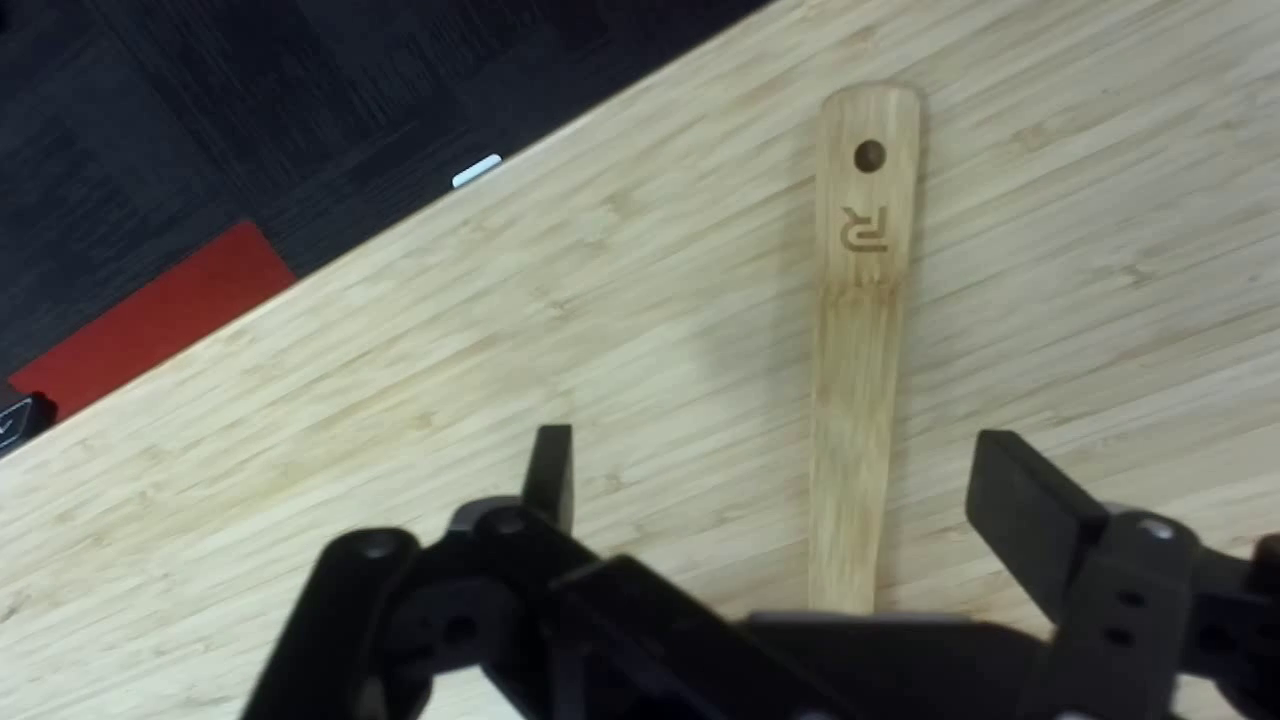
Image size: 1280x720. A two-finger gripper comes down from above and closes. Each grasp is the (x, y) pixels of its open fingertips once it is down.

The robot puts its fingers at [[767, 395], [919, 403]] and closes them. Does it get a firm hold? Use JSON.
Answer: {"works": true}

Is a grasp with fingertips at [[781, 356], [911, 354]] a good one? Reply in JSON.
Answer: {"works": true}

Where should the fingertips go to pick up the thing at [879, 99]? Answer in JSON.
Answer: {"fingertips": [[769, 360], [921, 361]]}

